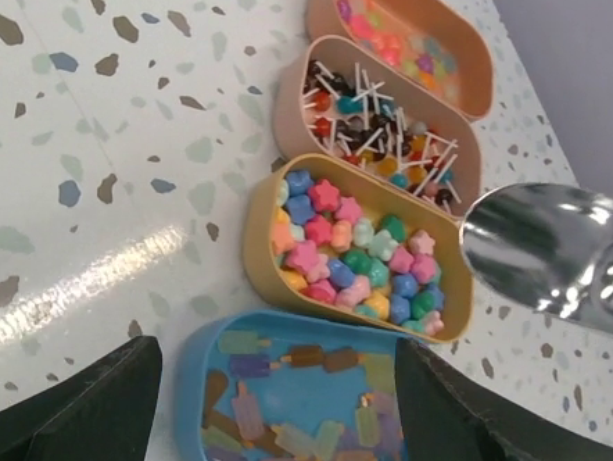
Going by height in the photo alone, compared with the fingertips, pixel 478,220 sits higher.
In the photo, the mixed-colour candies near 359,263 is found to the right of the gripper.
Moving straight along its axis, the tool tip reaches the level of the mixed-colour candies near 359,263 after 177 mm.
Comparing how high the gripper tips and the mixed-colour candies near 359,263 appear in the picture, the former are lower.
